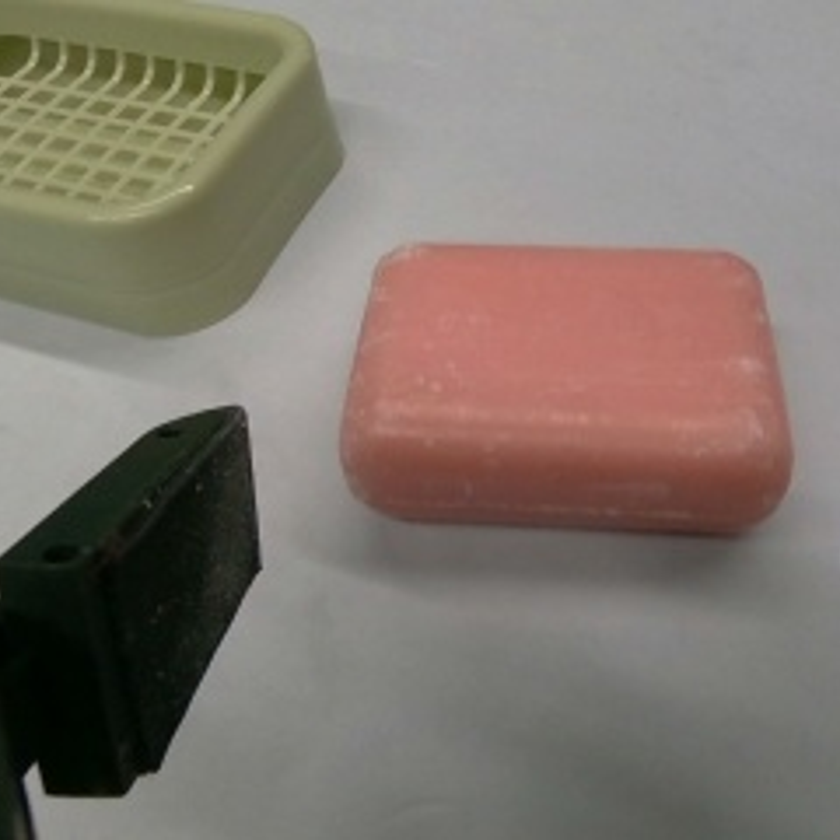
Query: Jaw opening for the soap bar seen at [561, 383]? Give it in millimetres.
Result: about 52 mm
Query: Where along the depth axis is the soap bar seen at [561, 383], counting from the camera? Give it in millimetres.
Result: about 128 mm
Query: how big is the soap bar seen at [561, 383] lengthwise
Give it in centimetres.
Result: about 7.4 cm
